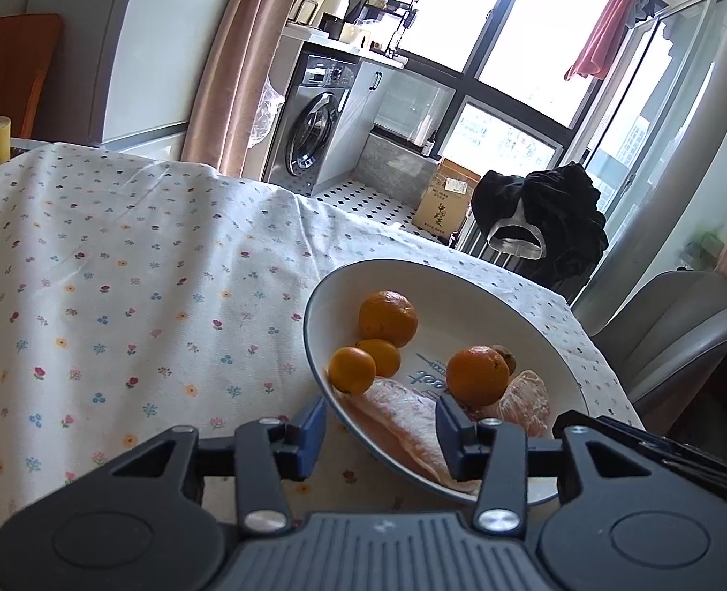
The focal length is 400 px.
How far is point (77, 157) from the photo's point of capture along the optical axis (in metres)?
0.346

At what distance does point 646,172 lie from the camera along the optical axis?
3.753 ft

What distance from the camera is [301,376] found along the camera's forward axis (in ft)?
0.764

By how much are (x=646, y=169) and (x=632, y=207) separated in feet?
0.550

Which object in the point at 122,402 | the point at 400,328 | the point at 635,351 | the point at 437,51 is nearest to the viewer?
the point at 122,402

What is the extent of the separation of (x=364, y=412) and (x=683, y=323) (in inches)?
42.48

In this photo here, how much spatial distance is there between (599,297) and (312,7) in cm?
157.3

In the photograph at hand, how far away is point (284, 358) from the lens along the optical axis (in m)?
0.242

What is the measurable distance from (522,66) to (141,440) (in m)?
2.802

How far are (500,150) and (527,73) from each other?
1.970ft

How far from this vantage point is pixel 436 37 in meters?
2.301

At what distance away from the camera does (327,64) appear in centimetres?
150.2

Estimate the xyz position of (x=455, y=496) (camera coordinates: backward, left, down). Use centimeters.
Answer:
(-15.9, -4.1, 9.0)

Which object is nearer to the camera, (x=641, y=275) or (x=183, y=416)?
(x=183, y=416)

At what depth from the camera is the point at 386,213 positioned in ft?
8.159

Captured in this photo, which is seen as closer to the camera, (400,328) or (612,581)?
(612,581)

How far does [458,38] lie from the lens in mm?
2255

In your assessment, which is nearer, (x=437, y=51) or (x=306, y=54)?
(x=306, y=54)

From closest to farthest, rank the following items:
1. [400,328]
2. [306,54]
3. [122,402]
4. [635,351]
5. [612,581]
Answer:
[612,581] → [122,402] → [400,328] → [635,351] → [306,54]

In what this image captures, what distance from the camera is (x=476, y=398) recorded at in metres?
0.239

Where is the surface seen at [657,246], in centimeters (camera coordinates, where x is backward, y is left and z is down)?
(-99.0, -91.4, -16.2)

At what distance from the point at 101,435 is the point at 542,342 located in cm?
31.3

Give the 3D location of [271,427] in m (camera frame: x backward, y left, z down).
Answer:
(-0.095, 0.024, 0.033)
